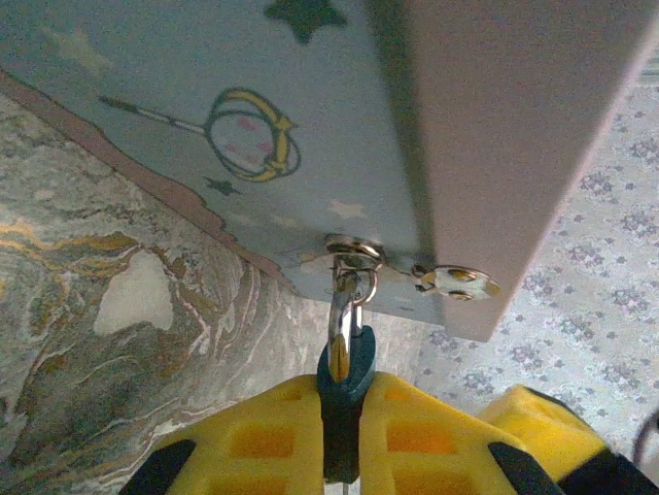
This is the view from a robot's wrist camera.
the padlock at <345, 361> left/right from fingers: 1 millimeter to the right
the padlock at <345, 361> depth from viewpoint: 82 millimeters
